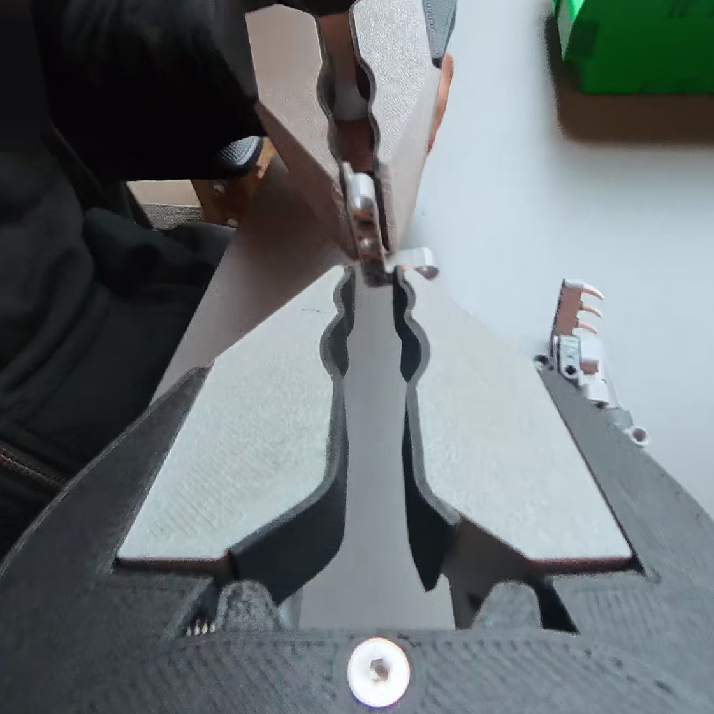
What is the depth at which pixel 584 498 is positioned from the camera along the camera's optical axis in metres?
0.072

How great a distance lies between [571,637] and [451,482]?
2.5 centimetres

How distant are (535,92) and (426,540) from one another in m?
0.356

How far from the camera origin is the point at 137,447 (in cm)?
8.1

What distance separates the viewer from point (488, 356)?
9.9cm

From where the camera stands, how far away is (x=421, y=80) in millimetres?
161

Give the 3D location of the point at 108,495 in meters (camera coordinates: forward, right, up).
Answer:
(0.074, -0.034, -0.019)

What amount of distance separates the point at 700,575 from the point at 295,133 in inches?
6.05

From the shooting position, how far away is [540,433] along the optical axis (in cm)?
8.2

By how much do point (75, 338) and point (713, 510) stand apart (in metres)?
0.288

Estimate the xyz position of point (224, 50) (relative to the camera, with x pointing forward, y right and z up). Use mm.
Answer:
(177, -47, 110)

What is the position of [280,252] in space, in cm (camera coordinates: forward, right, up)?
(28.3, -4.2, 5.9)

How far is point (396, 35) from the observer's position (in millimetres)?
167

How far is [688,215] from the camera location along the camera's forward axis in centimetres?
26.6

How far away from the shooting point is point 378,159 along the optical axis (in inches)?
6.07

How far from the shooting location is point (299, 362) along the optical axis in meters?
0.098

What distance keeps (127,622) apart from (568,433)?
0.215ft
